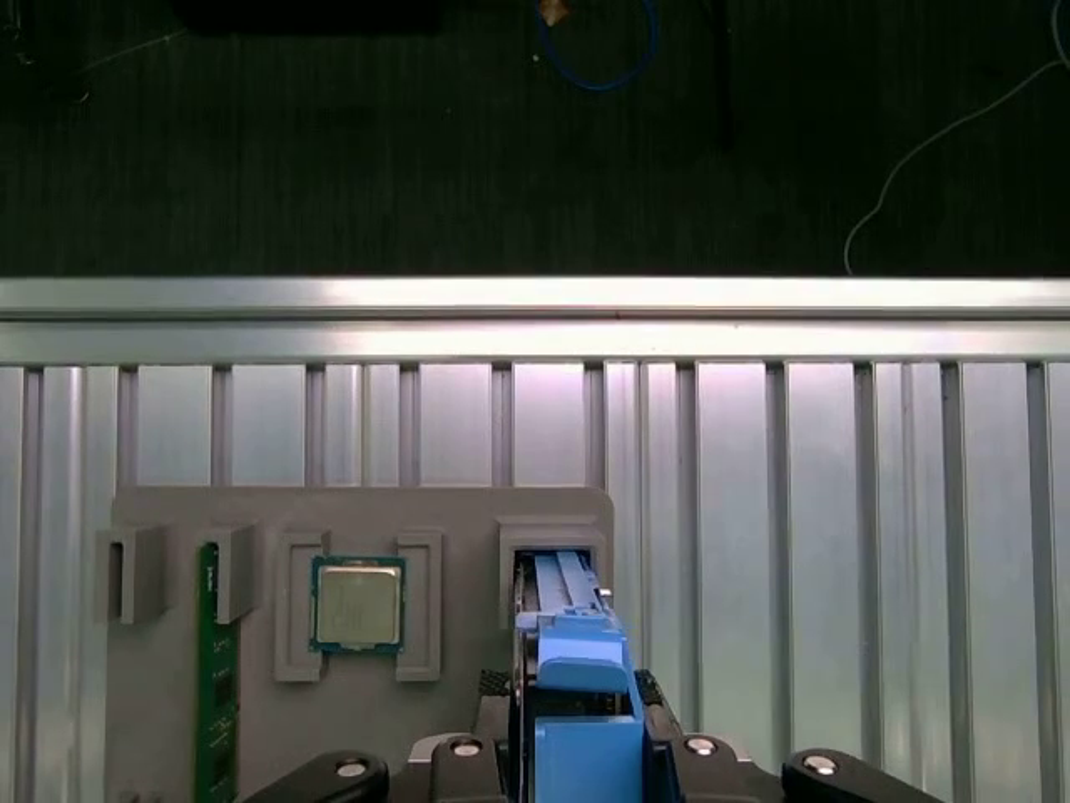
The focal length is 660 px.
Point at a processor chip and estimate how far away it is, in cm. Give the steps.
Location: (358, 593)
Edges: (357, 652), (359, 558)
Apparent span = √((359 - 357)² + (652 - 558)²) = 94 px
Actual span ≈ 3.6 cm
Distance = focal length × actual span / apparent span = 660 × 3.6 / 94 = 25.3 cm
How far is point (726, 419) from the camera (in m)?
0.286
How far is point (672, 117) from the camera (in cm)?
111.9
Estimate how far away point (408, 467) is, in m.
0.279
